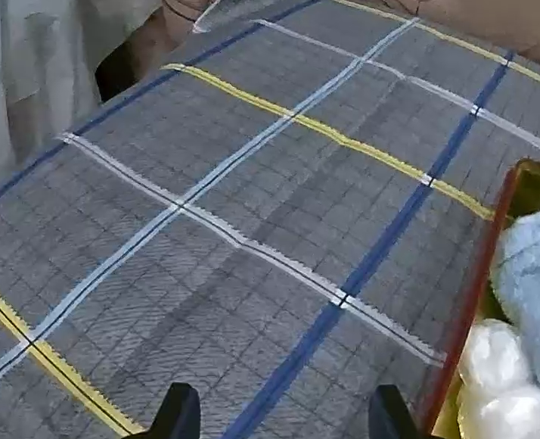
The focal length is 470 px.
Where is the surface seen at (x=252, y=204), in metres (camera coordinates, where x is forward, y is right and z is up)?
(0.257, -0.009, 0.008)

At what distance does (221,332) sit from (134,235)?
0.07 metres

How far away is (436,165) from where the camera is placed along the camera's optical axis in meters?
0.29

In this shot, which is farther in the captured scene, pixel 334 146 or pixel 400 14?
pixel 400 14

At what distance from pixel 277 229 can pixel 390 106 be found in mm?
149

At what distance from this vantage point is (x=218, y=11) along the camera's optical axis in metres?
0.47

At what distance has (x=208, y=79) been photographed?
1.125ft

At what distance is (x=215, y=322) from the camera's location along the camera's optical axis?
20.7 centimetres

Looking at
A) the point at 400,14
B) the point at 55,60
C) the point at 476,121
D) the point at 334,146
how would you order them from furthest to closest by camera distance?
the point at 55,60 → the point at 400,14 → the point at 476,121 → the point at 334,146

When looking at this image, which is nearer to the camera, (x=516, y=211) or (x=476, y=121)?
(x=516, y=211)

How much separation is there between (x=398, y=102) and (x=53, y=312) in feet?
0.90

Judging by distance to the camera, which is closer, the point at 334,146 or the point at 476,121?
the point at 334,146

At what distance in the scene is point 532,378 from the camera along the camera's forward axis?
6.07 inches

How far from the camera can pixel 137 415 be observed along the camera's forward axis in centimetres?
17.5

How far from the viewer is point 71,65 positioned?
2.199ft

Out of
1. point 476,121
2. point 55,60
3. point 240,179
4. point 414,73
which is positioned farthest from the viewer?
point 55,60

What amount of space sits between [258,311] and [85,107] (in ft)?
2.14

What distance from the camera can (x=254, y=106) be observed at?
322 millimetres

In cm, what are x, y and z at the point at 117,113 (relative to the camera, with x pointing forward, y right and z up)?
(31.1, -10.7, 7.6)

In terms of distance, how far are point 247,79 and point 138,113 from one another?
0.290 ft

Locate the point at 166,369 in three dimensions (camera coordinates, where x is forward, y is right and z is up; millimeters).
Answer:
(190, -45, -64)

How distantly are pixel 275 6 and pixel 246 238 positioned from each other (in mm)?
309

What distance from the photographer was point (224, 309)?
0.695ft
